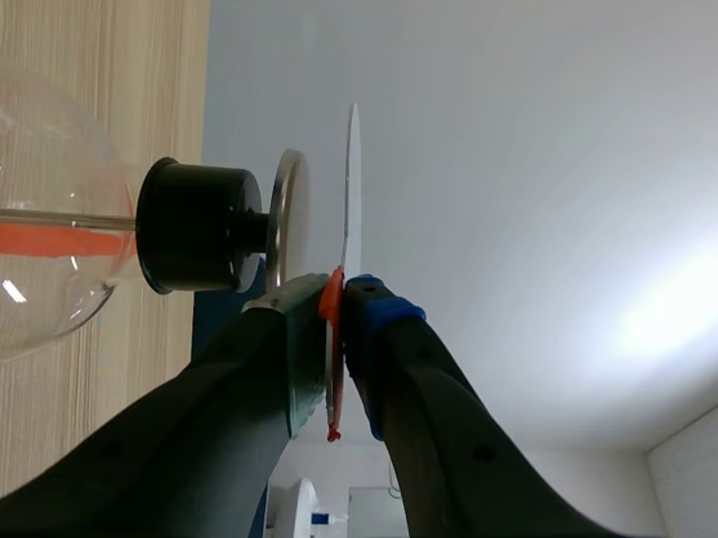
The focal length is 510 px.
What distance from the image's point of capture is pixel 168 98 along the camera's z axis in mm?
437

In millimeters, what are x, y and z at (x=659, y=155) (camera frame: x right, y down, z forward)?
(661, -250, 1071)

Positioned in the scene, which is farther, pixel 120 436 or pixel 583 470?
pixel 583 470

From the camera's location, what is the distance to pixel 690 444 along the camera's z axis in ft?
7.199

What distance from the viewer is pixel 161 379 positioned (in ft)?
1.482

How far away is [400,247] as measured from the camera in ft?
4.449

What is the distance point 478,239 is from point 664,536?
2024 mm

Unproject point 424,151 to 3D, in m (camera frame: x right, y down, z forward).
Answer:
(0.143, -0.254, 1.095)

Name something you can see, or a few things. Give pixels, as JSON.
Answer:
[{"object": "metal plate", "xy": [291, 222]}, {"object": "disc", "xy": [352, 189]}]

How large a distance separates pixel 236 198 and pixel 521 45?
2.985ft

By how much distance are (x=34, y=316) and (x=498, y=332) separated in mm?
1562

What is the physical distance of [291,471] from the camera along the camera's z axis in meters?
2.545

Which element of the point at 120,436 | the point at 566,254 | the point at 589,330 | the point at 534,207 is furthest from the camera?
the point at 589,330

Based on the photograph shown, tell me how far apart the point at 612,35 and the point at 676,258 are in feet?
2.421

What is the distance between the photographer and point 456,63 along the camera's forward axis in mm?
928

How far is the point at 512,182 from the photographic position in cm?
115.4

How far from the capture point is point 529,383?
78.12 inches

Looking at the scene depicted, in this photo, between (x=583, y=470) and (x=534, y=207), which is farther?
(x=583, y=470)
